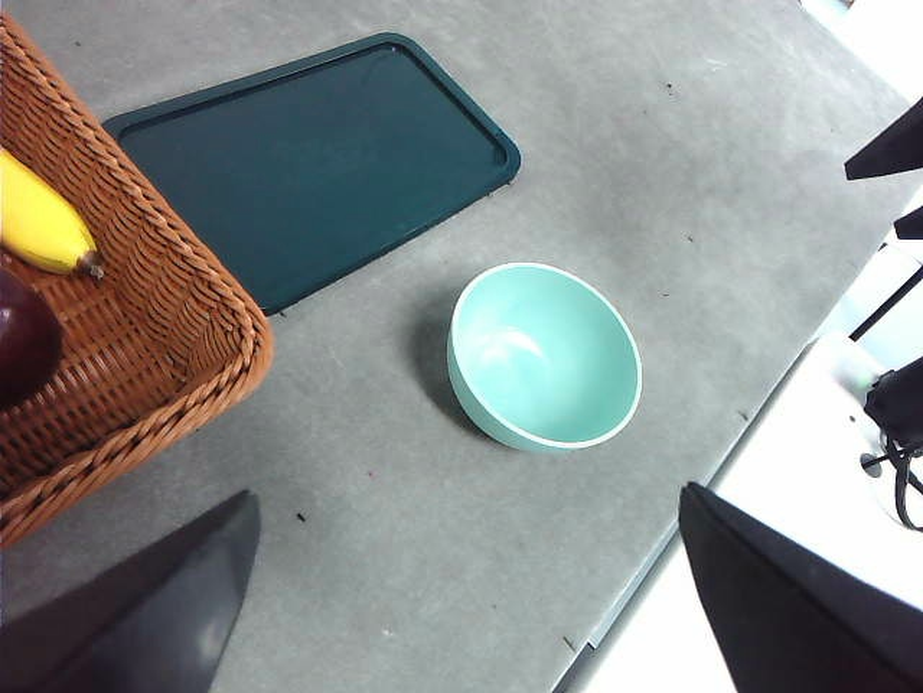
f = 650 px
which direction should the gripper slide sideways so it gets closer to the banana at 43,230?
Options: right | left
left
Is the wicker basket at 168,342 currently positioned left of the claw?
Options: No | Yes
Yes
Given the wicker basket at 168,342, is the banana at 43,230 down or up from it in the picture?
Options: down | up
up
